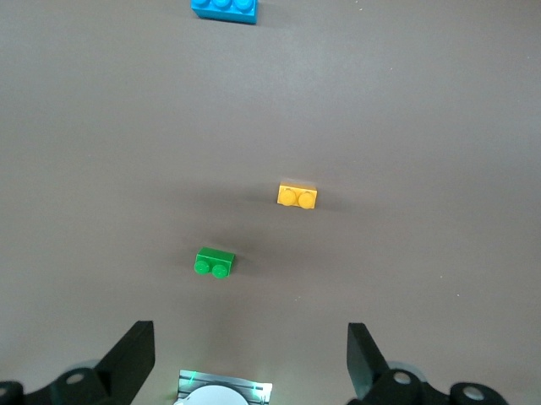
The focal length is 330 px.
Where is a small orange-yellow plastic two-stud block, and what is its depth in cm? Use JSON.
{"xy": [292, 194], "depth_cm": 54.4}
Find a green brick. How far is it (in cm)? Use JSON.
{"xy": [211, 261], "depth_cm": 58.5}
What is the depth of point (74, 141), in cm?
57.3
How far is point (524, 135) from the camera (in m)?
0.542
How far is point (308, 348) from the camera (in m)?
0.675
